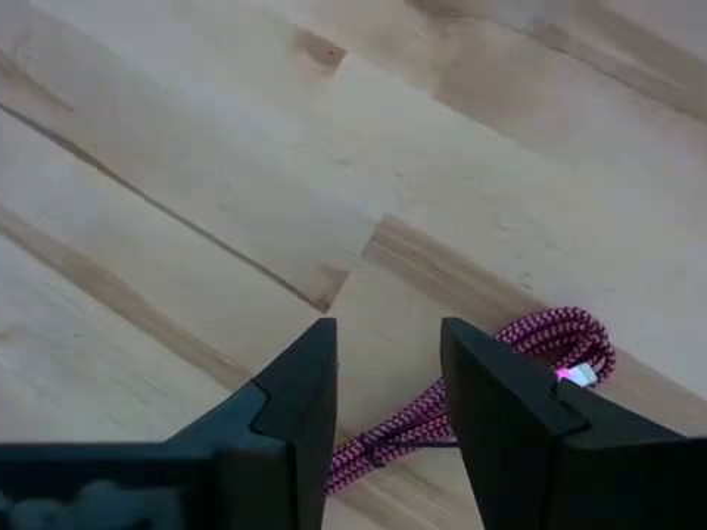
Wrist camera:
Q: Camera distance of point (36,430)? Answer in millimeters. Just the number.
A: 189
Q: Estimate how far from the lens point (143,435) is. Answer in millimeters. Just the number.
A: 184
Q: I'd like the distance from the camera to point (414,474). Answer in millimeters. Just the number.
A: 171
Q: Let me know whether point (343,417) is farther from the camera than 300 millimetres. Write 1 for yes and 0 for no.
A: 0
